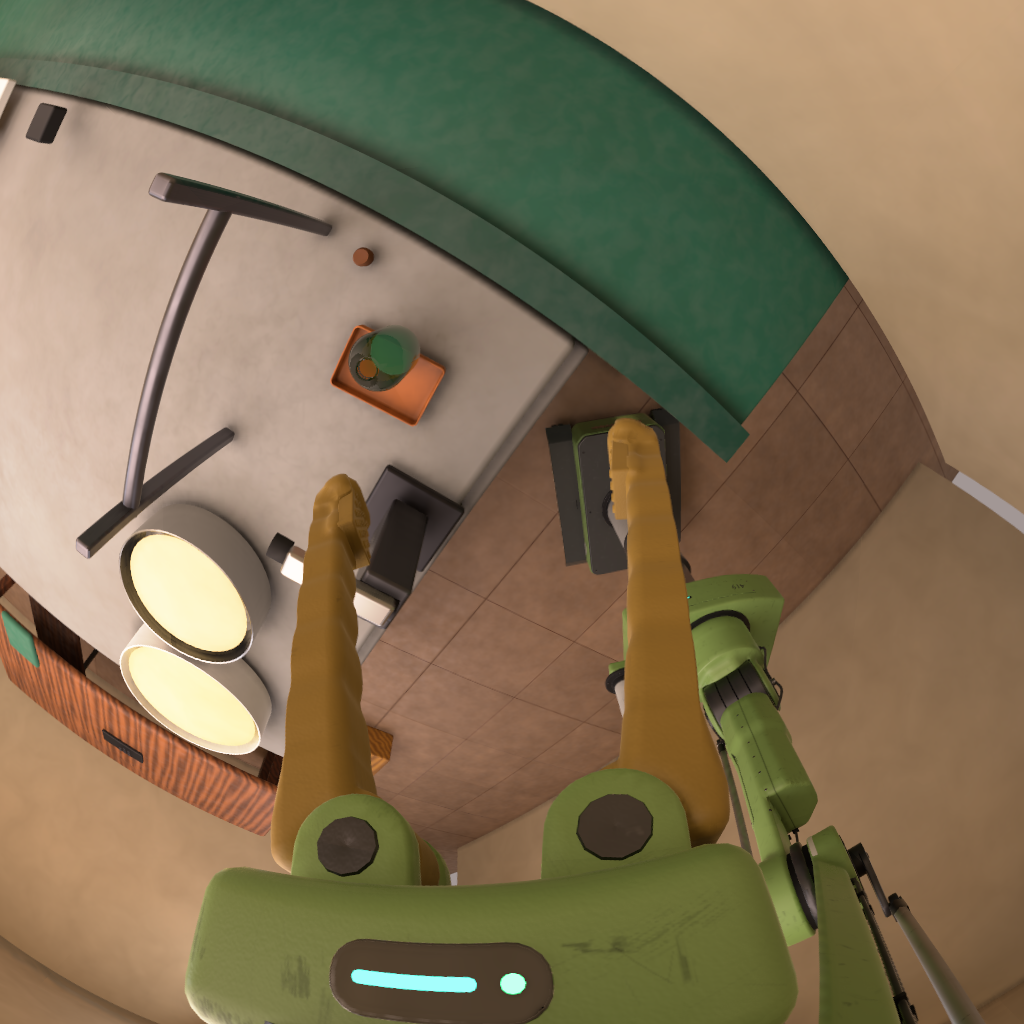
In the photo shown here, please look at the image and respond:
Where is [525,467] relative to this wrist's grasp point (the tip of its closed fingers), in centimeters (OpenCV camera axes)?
(6.5, -16.3, 160.0)

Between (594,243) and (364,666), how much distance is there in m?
2.295

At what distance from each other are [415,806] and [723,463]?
11.554 ft

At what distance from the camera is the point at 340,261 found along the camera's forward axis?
0.650 meters

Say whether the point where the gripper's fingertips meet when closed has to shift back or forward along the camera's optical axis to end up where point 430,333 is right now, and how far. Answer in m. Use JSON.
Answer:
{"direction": "forward", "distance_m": 0.553}

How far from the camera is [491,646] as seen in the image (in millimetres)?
2232

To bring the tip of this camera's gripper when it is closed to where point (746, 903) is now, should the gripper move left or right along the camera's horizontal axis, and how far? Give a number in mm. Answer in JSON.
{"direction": "right", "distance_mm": 30}

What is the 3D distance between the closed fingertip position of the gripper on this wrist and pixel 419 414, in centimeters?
65.7

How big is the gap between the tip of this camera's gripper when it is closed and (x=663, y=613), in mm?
107

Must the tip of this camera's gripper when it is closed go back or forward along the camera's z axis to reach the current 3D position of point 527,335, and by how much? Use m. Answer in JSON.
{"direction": "forward", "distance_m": 0.564}

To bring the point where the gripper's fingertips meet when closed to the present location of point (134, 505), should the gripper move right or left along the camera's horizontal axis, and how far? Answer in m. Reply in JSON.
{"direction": "left", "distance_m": 0.536}

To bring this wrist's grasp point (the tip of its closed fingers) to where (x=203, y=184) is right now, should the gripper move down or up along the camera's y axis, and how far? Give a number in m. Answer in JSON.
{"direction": "up", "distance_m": 0.296}

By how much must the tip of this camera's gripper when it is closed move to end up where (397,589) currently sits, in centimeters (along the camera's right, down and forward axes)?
(-16.1, 13.2, 47.4)

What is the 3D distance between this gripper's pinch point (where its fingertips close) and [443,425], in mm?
661

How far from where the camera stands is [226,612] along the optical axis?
2.832 ft

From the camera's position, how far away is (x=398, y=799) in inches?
121.97

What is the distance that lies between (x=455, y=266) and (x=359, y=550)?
68.6 cm

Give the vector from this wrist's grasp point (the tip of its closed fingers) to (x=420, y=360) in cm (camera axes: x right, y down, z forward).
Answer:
(-15.1, -25.2, 57.1)

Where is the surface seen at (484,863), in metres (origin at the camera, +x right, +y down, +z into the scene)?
(-0.258, 3.295, 3.259)

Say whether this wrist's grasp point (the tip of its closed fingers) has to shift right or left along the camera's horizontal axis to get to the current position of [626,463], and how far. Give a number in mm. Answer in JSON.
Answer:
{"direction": "right", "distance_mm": 47}
